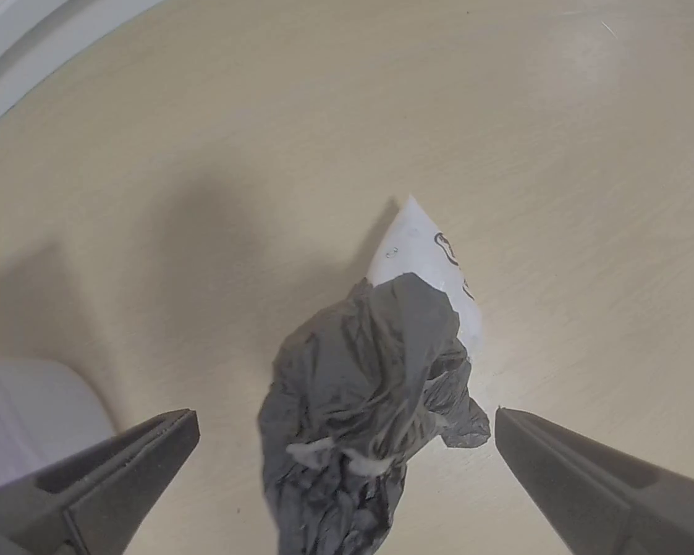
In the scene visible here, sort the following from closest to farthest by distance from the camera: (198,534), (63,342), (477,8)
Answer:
(198,534), (63,342), (477,8)

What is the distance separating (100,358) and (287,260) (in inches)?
7.89

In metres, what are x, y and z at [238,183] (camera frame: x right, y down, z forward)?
(-0.093, -0.080, 0.260)

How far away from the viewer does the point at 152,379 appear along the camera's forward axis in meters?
0.240

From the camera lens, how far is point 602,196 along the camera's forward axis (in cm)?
24.7

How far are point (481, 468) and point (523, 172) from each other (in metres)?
0.249

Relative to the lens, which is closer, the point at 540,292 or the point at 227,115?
the point at 540,292

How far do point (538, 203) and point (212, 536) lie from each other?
401 mm

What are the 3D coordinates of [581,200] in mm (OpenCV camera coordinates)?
(214, -67, 247)

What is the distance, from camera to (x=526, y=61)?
0.269m

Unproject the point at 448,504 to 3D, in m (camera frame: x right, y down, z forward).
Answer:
(0.080, 0.180, 0.218)

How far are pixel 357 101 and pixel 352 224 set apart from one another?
11.8 centimetres

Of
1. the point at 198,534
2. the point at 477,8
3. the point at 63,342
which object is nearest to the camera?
the point at 198,534

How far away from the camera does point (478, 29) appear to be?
0.276m

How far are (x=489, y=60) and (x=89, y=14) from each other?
1.610 feet

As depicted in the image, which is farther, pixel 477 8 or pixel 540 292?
pixel 477 8

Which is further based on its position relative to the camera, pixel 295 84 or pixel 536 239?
pixel 295 84

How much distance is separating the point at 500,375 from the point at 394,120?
229 mm

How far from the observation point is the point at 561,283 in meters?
0.238

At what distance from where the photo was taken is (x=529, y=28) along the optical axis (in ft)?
0.905

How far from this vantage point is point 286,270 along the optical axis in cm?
24.8

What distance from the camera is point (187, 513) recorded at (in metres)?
0.223

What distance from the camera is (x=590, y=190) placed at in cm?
24.8
